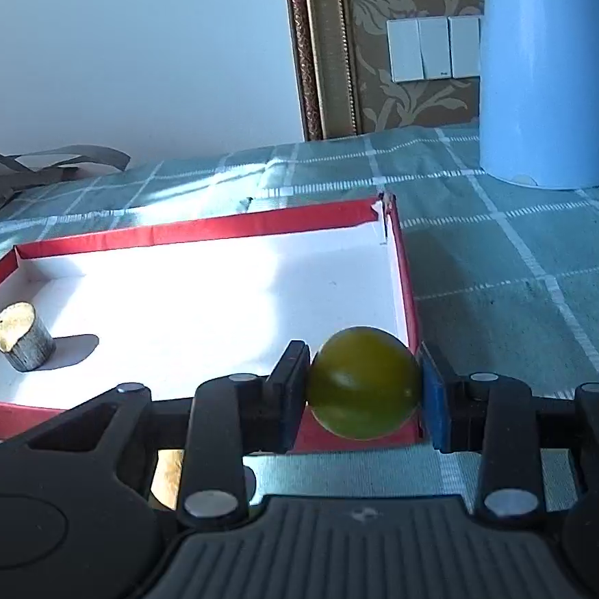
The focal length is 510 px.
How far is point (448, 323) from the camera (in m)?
0.286
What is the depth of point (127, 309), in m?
0.320
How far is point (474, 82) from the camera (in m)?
0.727
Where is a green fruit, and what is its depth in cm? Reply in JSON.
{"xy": [364, 383], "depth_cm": 12.2}
